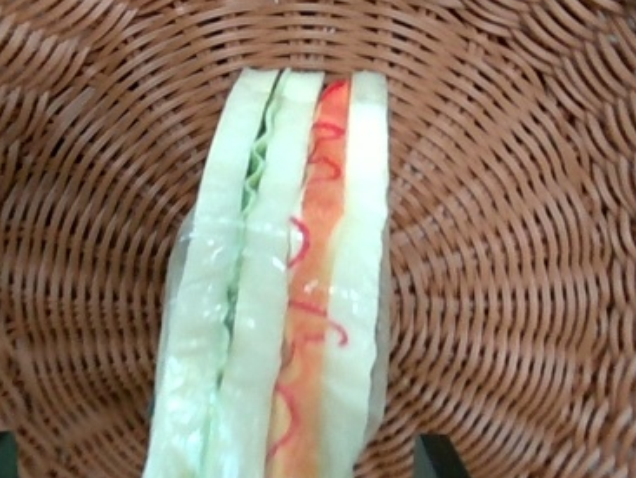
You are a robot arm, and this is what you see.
Please say if the round reddish-brown basket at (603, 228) is on the left or right of the tool.
=> right
What's the along-axis gap between the gripper tips and the round reddish-brown basket in millimetres? Digits only.
=> 76
Is moving up or moving down in the wrist cam view what aims the gripper at the round reddish-brown basket?
=> up
